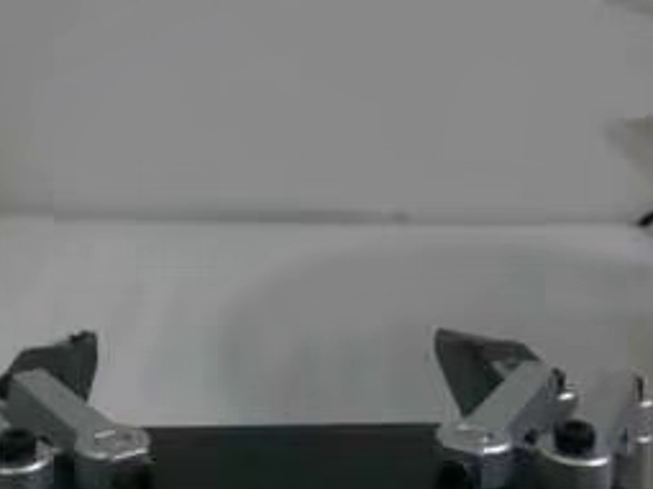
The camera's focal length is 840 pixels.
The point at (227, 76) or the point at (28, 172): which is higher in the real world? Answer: point at (227, 76)
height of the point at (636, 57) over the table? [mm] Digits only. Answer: 122
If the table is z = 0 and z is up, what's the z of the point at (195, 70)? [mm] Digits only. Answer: 114
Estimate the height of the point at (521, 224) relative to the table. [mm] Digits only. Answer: 0
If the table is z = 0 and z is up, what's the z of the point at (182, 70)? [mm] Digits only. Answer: 114
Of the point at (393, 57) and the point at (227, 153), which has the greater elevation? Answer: point at (393, 57)
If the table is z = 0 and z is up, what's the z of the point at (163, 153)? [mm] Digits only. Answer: 50
